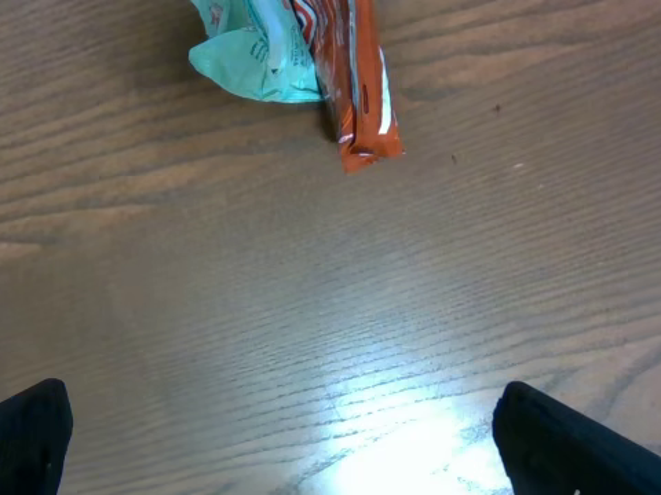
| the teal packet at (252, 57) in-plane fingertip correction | Left 0.012 metres, then up 0.060 metres |
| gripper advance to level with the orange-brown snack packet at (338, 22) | 0.193 metres |
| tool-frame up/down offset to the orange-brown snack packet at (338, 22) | Up 0.076 metres |
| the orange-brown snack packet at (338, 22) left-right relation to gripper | Right |
